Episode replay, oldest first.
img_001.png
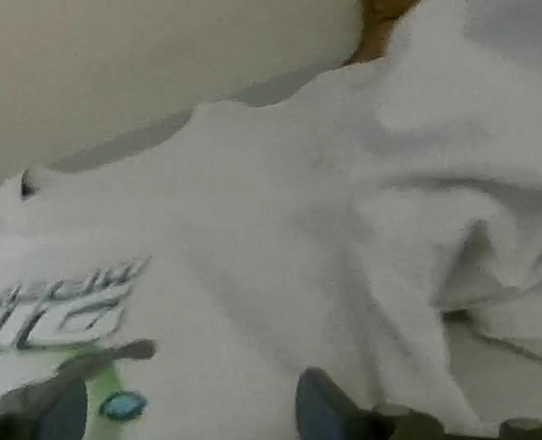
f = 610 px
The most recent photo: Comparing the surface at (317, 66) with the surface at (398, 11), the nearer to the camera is the surface at (398, 11).
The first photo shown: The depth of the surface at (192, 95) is 43.1cm.
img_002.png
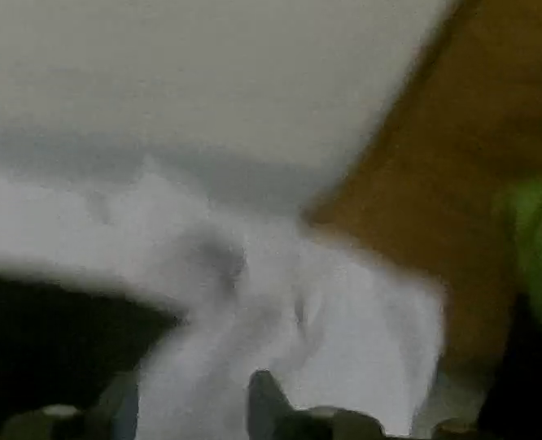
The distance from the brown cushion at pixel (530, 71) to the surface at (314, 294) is 15.1cm.
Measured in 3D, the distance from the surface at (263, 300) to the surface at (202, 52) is 14.5cm.
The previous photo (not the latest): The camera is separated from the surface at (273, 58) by 40.3cm.
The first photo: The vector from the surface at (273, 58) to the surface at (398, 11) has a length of 9.7cm.
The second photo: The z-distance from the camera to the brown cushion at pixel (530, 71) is 26.5cm.
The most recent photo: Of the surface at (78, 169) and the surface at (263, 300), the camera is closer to the surface at (263, 300).
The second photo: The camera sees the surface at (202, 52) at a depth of 32.7cm.
